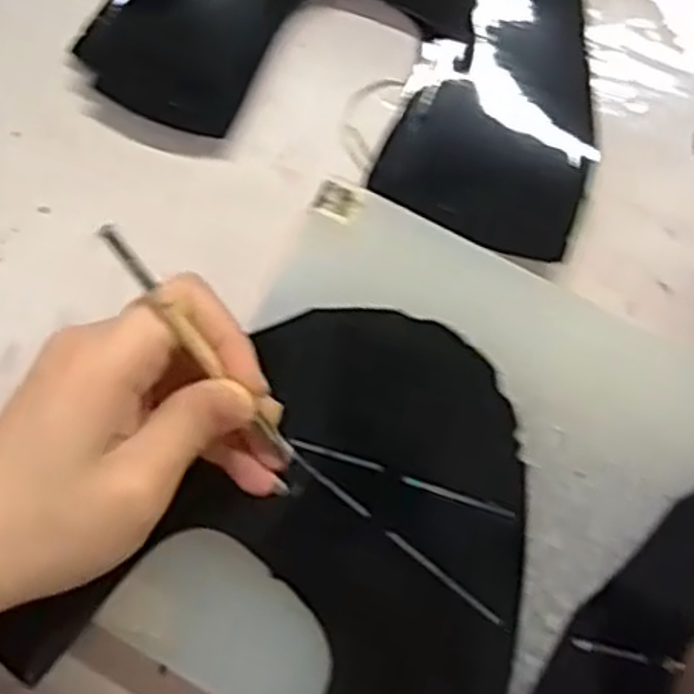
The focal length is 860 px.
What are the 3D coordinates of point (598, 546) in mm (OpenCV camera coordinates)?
(82, 62, 306)

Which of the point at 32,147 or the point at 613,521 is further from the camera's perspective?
the point at 32,147

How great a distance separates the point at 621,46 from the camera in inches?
13.22

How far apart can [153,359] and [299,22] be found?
0.16m

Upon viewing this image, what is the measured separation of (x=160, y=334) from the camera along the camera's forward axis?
0.833ft

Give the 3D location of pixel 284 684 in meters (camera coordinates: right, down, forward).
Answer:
(-0.021, 0.103, 0.305)

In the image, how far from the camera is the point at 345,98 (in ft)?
1.11

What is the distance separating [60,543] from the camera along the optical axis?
239mm

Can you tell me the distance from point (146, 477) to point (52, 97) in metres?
0.17

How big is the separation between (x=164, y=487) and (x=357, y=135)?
15.7 centimetres

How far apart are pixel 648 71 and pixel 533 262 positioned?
0.311ft

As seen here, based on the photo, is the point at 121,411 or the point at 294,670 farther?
the point at 294,670

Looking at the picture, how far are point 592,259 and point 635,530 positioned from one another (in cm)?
9.5

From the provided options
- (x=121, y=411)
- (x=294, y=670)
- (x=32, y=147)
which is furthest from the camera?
(x=32, y=147)

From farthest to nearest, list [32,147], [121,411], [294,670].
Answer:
[32,147], [294,670], [121,411]

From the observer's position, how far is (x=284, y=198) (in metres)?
0.34

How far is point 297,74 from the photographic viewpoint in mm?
338

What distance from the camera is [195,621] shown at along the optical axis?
0.31 metres

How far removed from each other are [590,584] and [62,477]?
173 mm

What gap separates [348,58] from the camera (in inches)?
13.34

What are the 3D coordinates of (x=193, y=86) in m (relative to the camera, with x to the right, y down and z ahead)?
(-0.064, -0.109, 0.344)

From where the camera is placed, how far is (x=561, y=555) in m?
0.31
